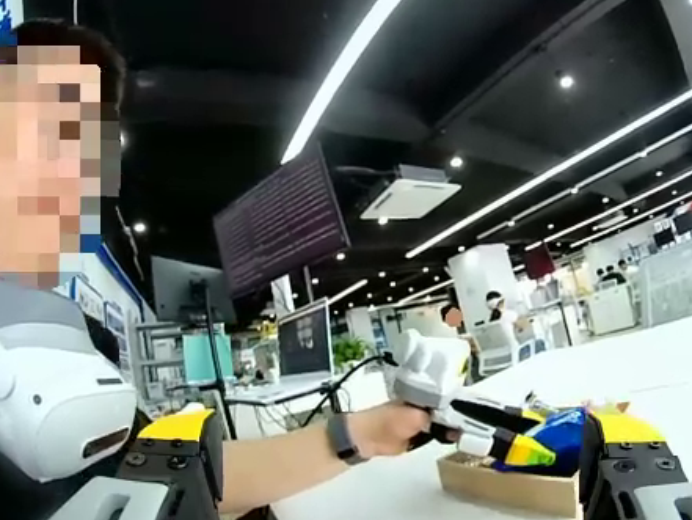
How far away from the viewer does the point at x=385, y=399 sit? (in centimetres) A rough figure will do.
roughly 221 centimetres

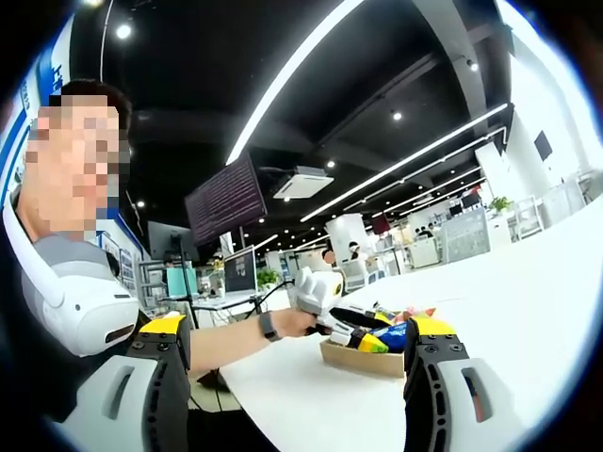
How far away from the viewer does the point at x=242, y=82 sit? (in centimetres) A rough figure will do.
roughly 184 centimetres

